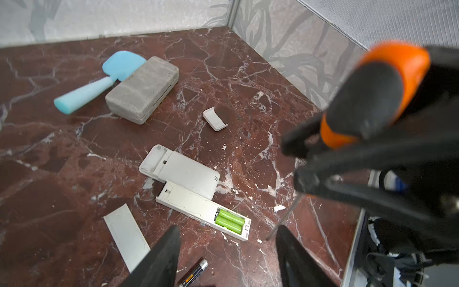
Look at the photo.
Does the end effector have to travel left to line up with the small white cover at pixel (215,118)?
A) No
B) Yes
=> B) Yes
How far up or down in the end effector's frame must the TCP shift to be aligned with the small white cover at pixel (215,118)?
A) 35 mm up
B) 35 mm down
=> B) 35 mm down
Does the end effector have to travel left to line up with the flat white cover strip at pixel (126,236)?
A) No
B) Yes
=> B) Yes
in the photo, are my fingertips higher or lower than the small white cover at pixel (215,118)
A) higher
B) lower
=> B) lower
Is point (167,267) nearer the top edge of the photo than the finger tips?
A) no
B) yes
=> A) no
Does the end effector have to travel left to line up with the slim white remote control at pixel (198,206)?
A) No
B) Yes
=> B) Yes
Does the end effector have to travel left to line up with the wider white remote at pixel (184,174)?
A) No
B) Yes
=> B) Yes
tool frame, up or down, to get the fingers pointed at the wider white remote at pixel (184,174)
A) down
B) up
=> A) down
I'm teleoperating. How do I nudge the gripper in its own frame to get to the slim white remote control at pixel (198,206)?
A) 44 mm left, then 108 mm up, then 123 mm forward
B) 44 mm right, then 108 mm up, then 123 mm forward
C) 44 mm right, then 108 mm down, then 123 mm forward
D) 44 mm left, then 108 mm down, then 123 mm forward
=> D) 44 mm left, then 108 mm down, then 123 mm forward
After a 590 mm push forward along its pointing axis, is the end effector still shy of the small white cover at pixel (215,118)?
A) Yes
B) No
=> B) No
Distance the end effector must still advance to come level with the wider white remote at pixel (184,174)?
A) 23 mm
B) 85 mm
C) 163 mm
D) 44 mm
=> C) 163 mm
